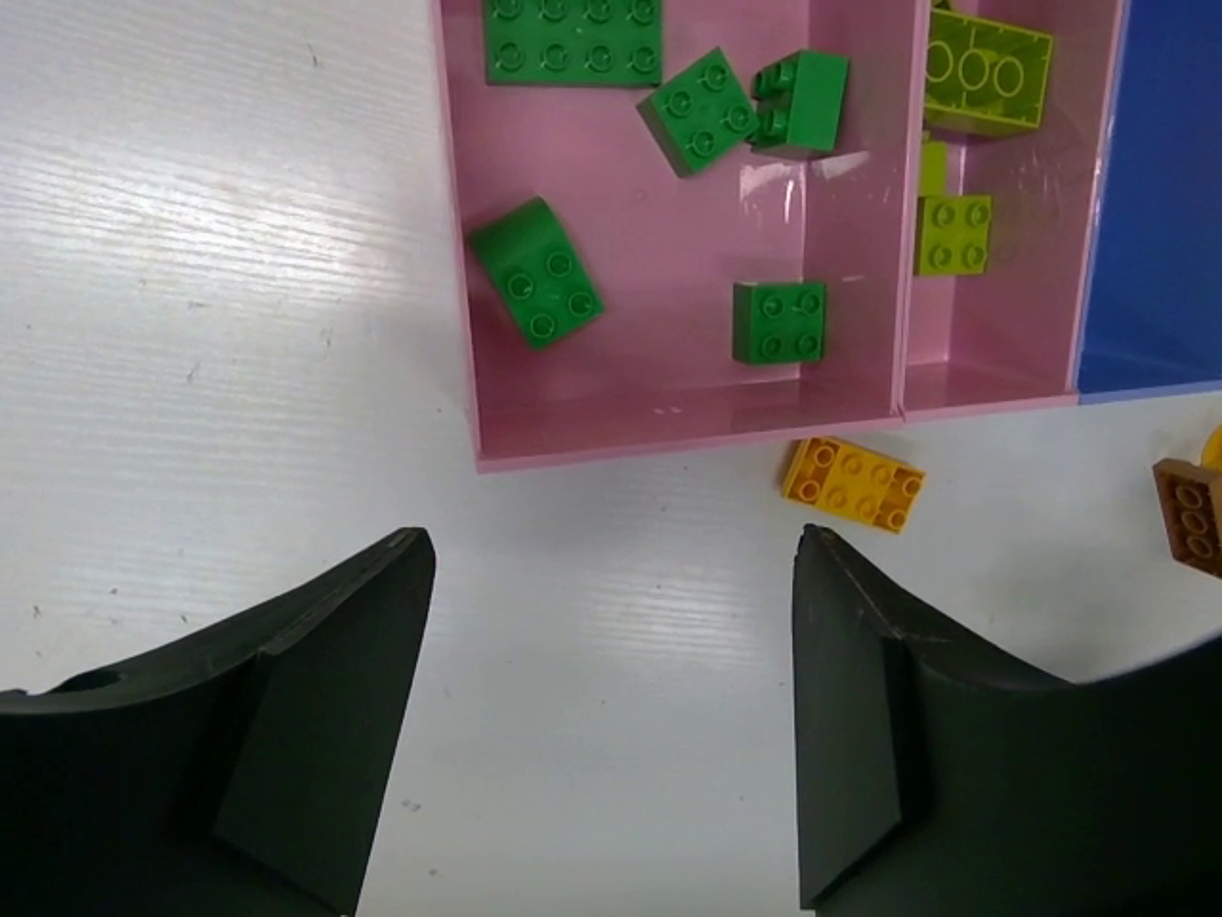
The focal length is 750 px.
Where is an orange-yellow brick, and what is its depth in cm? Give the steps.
Position in the image: (842, 478)
Edges: (842, 517), (864, 450)
Apparent span = √((864 − 842)² + (517 − 450)²) = 71 px
Actual span ≈ 3.1 cm
Depth = focal length × actual span ÷ apparent span = 750 × 3.1 ÷ 71 = 32.7 cm
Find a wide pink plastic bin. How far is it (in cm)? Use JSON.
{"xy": [646, 381], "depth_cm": 31.3}
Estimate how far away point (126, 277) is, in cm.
26.3
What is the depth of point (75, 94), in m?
0.246
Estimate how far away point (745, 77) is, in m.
0.288
